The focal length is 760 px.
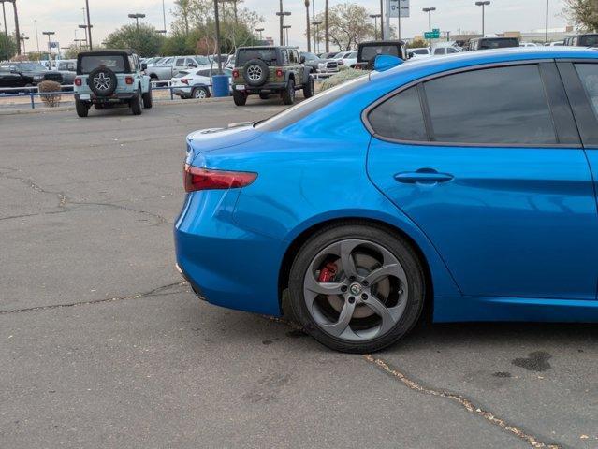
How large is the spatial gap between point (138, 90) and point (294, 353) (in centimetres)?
1842

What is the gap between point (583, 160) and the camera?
3.91 m

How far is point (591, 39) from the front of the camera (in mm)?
27562

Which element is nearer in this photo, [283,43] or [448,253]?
[448,253]

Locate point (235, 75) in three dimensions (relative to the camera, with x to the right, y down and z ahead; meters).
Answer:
(-1.96, -4.60, 23.44)

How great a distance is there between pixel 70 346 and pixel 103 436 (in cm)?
120

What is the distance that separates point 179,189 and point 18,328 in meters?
5.03

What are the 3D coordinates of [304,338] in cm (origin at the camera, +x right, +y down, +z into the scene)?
(3, 67, 448)

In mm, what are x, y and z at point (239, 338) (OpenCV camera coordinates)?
(-356, 675, 4512)

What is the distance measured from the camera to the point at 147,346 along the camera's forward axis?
174 inches

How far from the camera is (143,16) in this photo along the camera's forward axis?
217 feet

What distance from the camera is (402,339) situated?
4391 mm

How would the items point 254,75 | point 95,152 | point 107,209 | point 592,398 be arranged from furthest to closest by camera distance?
1. point 254,75
2. point 95,152
3. point 107,209
4. point 592,398

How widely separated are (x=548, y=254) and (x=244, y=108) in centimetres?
2011

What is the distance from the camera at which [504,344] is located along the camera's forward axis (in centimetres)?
429

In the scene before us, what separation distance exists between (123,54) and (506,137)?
62.1 ft

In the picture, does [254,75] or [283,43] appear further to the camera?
[283,43]

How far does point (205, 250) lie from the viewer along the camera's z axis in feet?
13.8

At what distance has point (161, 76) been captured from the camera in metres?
41.2

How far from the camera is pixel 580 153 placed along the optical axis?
155 inches

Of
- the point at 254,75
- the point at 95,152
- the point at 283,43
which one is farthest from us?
the point at 283,43

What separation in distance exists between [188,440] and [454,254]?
1.67 meters

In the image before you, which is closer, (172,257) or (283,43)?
(172,257)
